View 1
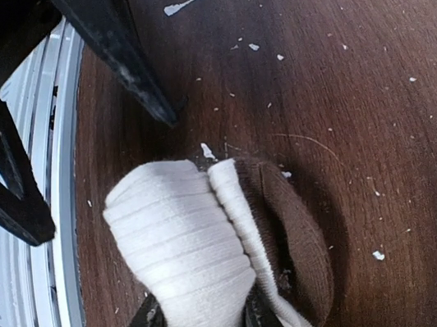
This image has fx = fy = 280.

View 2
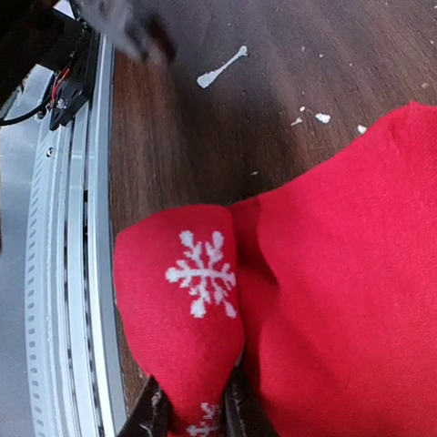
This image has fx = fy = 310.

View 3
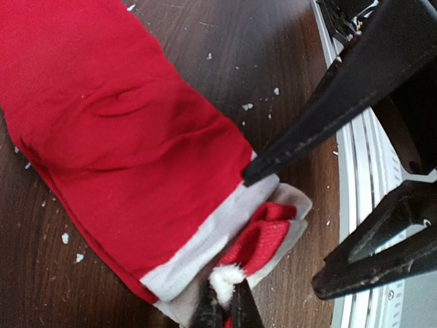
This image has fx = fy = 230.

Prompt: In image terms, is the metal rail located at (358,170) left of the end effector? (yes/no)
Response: no

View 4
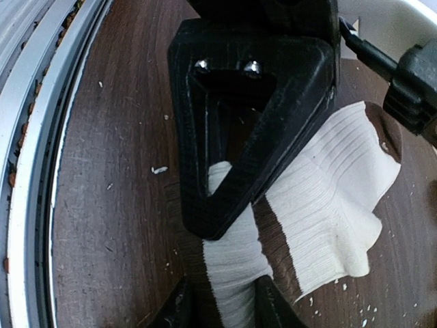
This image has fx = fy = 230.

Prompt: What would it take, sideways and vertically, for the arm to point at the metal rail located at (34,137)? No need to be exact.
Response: left: 0.10 meters, up: 0.06 meters

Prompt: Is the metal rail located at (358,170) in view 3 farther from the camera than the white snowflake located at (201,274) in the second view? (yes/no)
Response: yes

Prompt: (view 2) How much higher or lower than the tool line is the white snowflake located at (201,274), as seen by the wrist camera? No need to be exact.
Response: up: 0.04 meters

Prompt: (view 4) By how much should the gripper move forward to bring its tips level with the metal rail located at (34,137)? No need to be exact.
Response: 0.03 meters

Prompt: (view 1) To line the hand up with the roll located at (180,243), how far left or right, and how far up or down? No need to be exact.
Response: left: 0.01 meters, up: 0.03 meters

